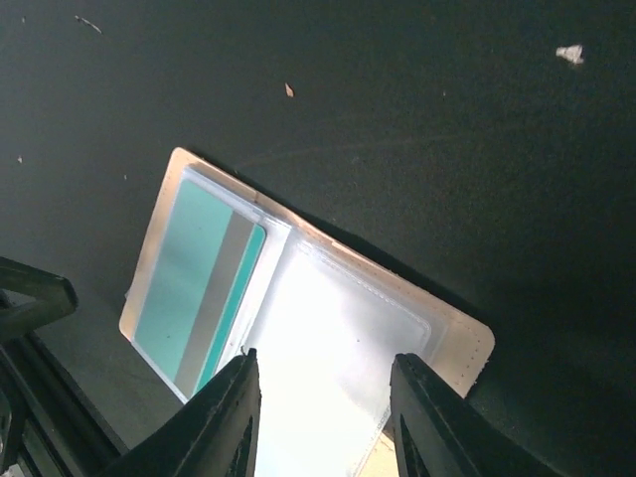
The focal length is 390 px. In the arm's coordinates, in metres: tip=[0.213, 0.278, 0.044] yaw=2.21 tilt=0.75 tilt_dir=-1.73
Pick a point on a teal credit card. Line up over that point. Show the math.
Teal credit card: at (211, 247)
Spot straight below the gripper: (379, 350)
Error right in the image ≈ -0.075 m
Error up in the image ≈ 0.035 m
Image right, in the arm's axes = (cos(yaw), sin(yaw)) = (cos(2.21), sin(2.21)) = (-0.597, 0.803)
Image up, in the arm's axes = (-sin(yaw), cos(yaw)) = (-0.803, -0.597)
Move = error right × image right + error up × image up = -0.075 × (-0.597, 0.803) + 0.035 × (-0.803, -0.597) = (0.017, -0.081) m
Goal = tip + move = (0.213, 0.278) + (0.017, -0.081) = (0.230, 0.197) m
Length of the move = √(0.017² + (-0.081)²) = 0.083 m
Lined up before the move (within 0.02 m)? 0.083 ≥ 0.02, so no
